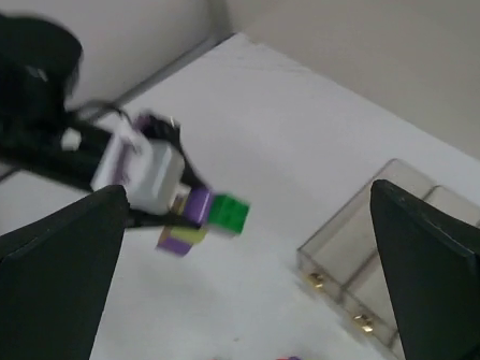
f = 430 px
**Question:** Is the green lego at x=229, y=213 located at a straight-line distance greater than 200 millimeters from the gripper's fingertips?
**Answer:** yes

**Question:** Looking at this shot, are the fingertips on the right side of the purple brick at x=200, y=200?
**Answer:** yes

